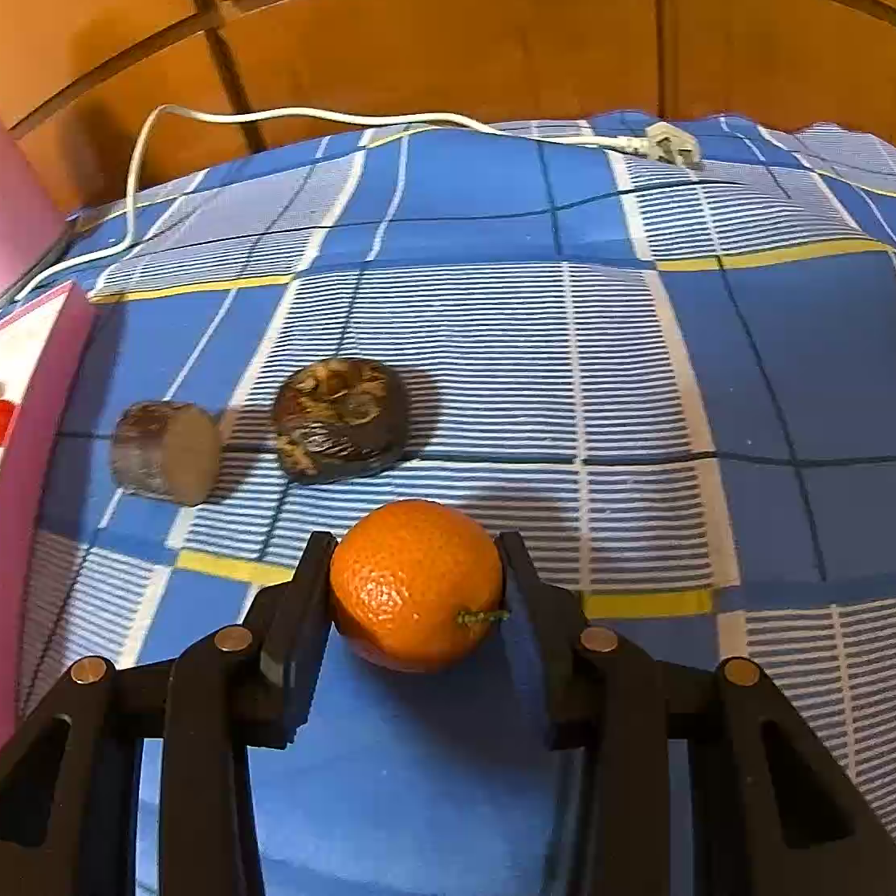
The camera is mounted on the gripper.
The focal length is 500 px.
How wide does the dark round fruit measure?

4.4 cm

Estimate the distance between the camera and the pink-rimmed tray.

15.9 cm

what is distance of the cut brown cylinder to the camera

14.3 cm

What's the distance to the dark round fruit from the camera position?

14.7 cm

